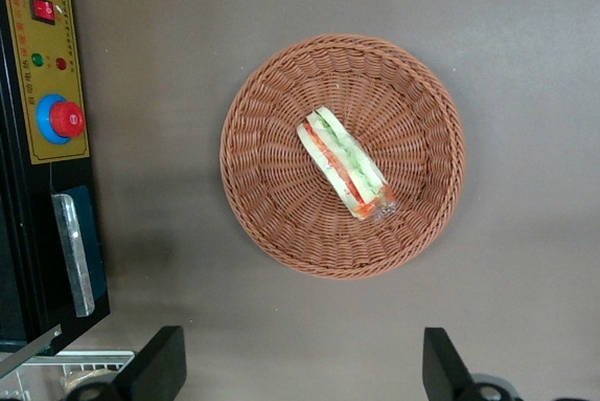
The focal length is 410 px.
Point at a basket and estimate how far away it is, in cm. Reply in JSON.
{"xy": [389, 101], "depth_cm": 50.4}
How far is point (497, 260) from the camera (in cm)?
55.4
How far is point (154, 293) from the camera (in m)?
0.606
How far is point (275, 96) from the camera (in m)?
0.509
